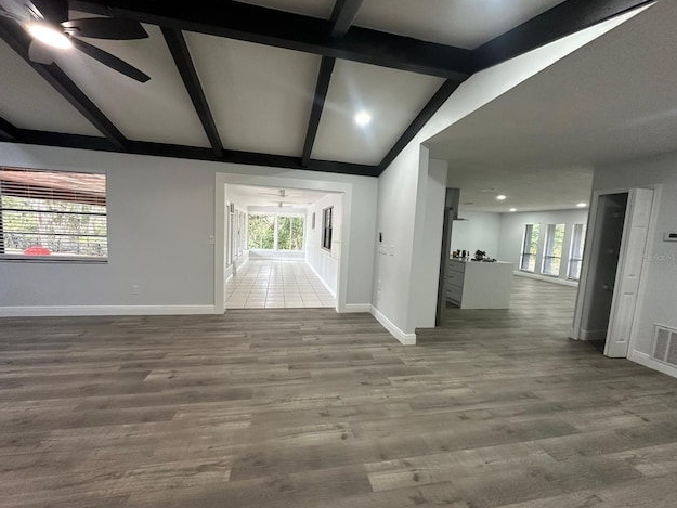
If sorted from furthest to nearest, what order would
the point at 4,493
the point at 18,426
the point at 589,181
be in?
the point at 589,181
the point at 18,426
the point at 4,493

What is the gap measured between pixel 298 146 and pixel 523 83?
118 inches

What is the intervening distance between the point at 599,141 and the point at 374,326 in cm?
347

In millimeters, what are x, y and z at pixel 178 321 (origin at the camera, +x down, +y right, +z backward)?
(1007, -2409, -4178)

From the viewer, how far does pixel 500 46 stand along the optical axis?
2209 millimetres

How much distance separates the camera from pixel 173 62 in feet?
8.99

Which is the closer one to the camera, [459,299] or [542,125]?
[542,125]

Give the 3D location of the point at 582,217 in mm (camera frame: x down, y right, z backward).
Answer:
(-1161, 7668, -8883)

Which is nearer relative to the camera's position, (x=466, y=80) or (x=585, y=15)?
(x=585, y=15)

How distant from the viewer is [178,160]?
14.2 ft

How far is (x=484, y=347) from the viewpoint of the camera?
12.1ft

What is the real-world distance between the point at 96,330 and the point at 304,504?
3717 millimetres

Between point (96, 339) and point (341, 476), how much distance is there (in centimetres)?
344

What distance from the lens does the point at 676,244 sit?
3204 millimetres

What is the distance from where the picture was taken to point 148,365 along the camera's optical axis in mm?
2828

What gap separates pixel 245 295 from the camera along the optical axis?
234 inches

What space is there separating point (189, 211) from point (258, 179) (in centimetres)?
121

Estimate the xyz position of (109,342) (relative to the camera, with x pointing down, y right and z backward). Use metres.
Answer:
(1.06, -2.73, -3.31)

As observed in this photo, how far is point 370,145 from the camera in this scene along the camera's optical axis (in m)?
4.24

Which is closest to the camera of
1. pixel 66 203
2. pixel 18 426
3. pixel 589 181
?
pixel 18 426

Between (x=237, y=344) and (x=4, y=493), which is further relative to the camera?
(x=237, y=344)

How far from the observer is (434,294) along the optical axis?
435cm

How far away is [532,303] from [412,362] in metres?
4.83
